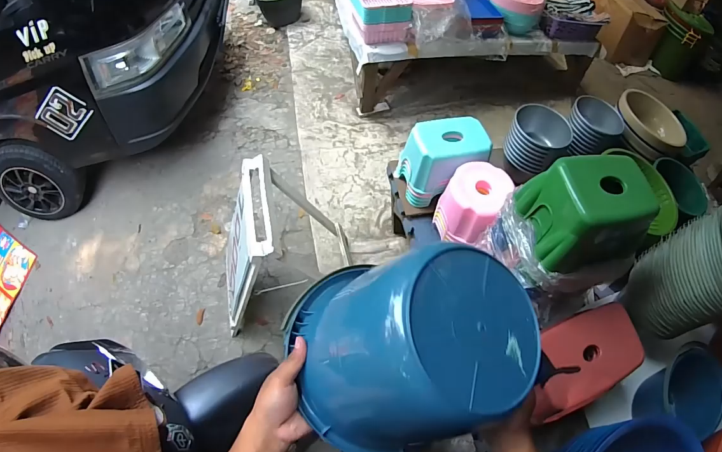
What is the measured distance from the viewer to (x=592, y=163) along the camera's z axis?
634mm

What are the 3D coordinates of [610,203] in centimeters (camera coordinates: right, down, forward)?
(44.0, -3.6, 59.2)

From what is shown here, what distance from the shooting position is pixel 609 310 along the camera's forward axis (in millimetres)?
702

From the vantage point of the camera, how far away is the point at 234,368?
0.873 m

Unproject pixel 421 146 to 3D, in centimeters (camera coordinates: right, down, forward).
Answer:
(16.9, -22.4, 107.9)

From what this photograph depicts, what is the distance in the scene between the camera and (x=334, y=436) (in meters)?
0.435

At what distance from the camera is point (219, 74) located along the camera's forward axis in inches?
89.33

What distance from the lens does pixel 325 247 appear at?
1.649m

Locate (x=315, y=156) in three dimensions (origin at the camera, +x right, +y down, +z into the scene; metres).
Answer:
(-0.227, -0.341, 1.926)

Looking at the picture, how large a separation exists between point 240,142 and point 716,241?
6.706 feet

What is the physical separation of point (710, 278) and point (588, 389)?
1.224 ft

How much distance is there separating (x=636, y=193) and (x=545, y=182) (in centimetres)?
19.1

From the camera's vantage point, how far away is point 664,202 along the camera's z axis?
94.9 centimetres

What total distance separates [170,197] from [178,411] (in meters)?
1.360

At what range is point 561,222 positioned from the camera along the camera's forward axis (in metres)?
0.623

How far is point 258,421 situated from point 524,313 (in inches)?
12.86

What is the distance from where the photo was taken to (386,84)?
1.861 meters
